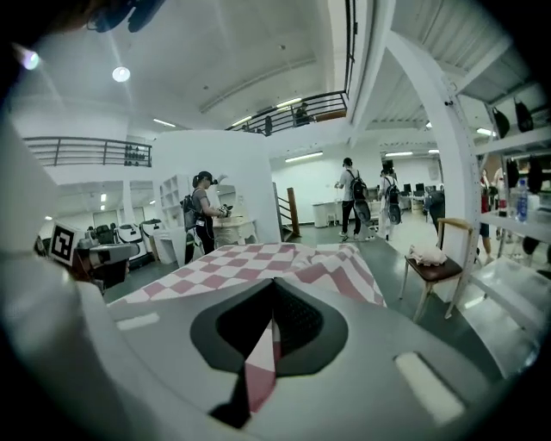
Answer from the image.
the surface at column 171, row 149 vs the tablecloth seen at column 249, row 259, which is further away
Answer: the surface at column 171, row 149
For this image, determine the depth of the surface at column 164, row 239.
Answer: 2.30 metres
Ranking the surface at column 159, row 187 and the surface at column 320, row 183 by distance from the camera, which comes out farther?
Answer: the surface at column 320, row 183
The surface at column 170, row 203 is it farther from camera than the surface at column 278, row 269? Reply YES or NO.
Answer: YES
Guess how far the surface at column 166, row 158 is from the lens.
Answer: 2.61 metres
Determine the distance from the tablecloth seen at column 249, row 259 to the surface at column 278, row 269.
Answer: 0.16 metres
